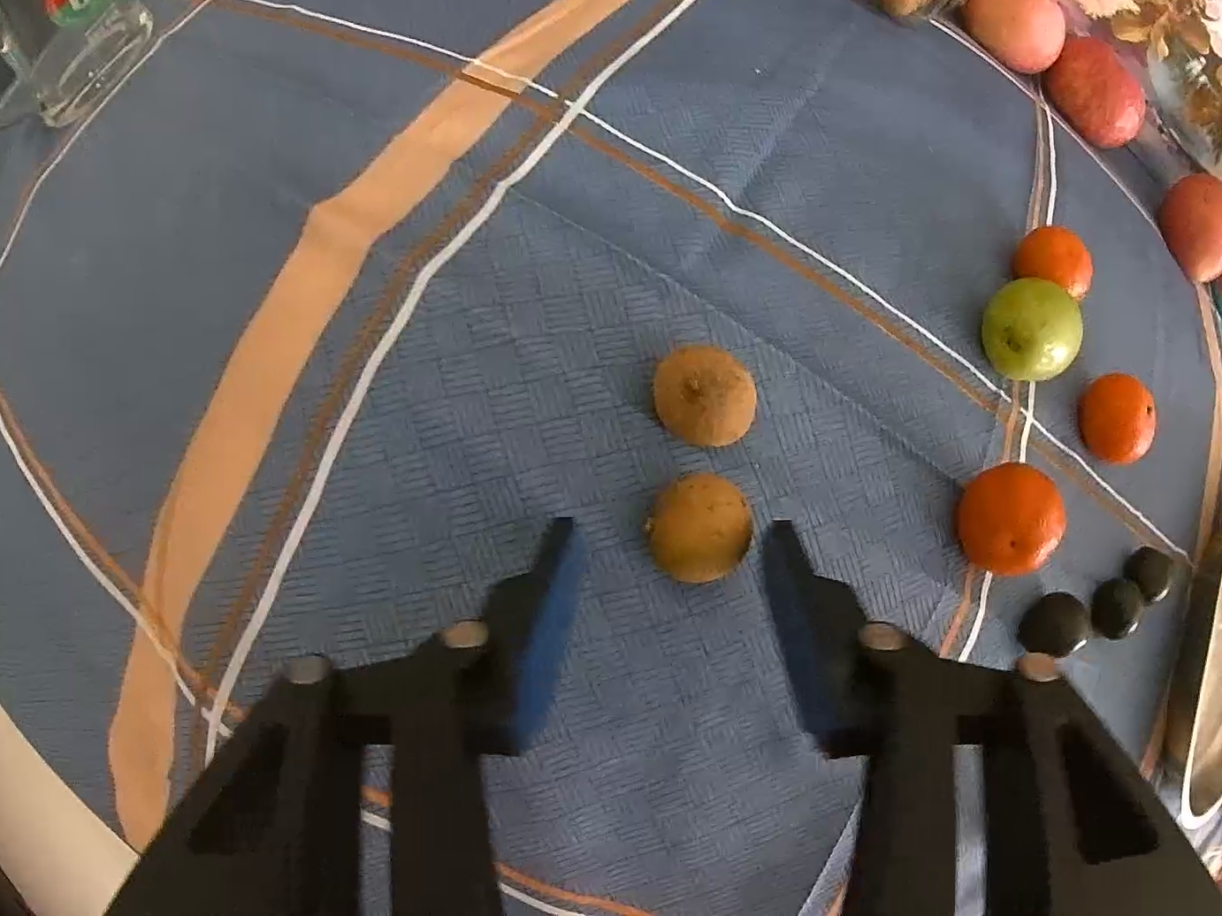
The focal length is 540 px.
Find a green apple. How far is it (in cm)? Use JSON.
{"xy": [1034, 331], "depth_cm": 15.1}
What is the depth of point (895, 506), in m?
0.153
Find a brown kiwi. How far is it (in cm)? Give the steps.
Location: (704, 391)
Edge pixels: (654, 396), (756, 396)
Size in the image = 756 - 654 = 102 px
True size ~ 2.5 cm
Depth = focal length * true size / size in the image = 540 * 2.5 / 102 = 13.2 cm
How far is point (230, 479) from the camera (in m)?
0.110
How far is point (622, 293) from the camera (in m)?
0.150
